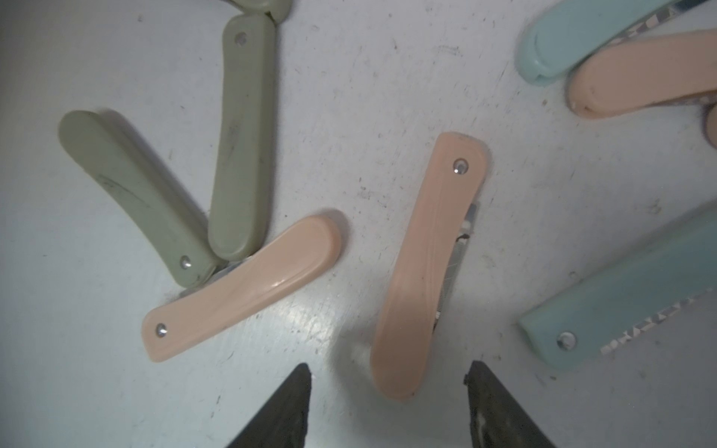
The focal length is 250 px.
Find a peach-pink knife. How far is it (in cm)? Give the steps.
Location: (427, 268)
Opposite edges: (385, 394), (470, 137)
Size in the image = √((470 − 385)² + (394 − 137)²) = 271 px
Real size ≈ 9.9 cm
Depth = focal length × real size / size in the image = 250 × 9.9 / 271 = 9.1 cm
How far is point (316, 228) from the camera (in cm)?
10.2
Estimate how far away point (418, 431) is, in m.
0.101
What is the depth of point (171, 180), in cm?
12.1
